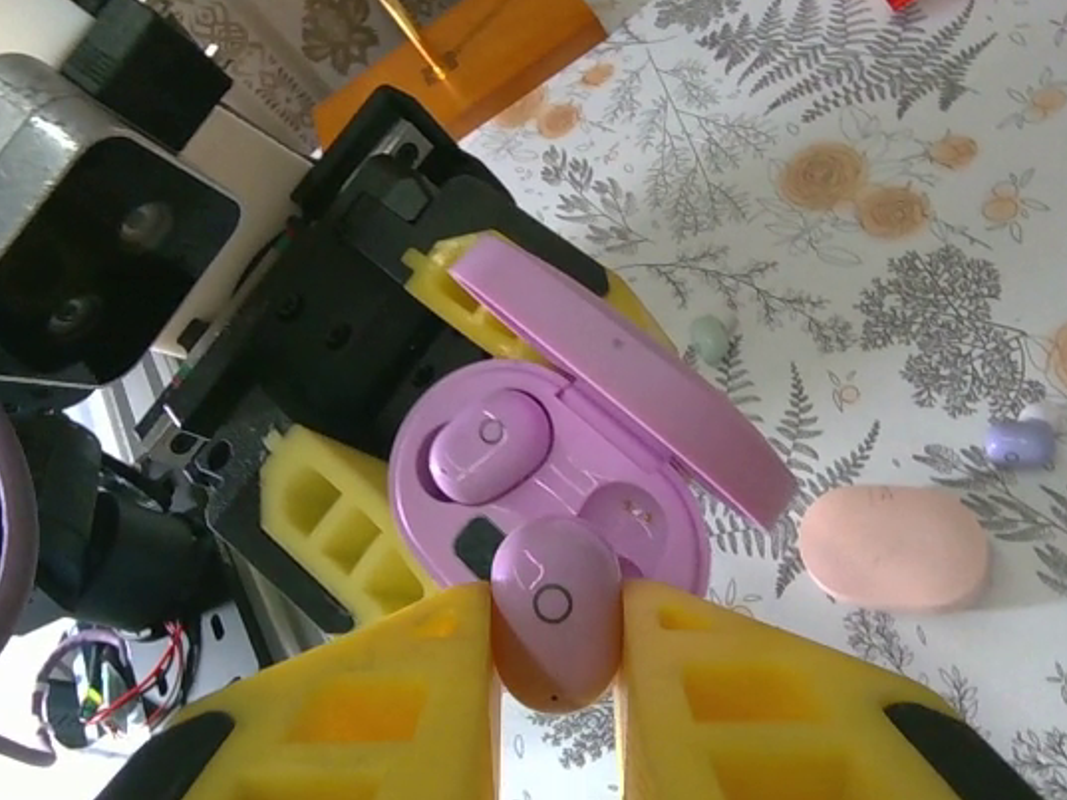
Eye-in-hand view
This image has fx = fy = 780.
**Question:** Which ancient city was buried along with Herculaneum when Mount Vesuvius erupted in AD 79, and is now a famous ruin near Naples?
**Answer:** Pompeii

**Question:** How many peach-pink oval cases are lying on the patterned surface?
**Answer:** There is one peach-pink oval case on the patterned surface.

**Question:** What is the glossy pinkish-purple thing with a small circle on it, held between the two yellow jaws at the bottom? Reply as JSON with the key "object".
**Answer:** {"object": "earbud"}

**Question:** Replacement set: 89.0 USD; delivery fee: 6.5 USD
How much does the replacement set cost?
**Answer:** The replacement set costs 89.0 USD.

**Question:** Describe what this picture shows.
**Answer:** A yellow gripper holds a pinkish-purple earbud over its open case, with another robot gripper behind it and a few small items on a floral-patterned surface.

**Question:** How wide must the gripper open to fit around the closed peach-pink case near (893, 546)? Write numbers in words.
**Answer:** Forty-two millimetres

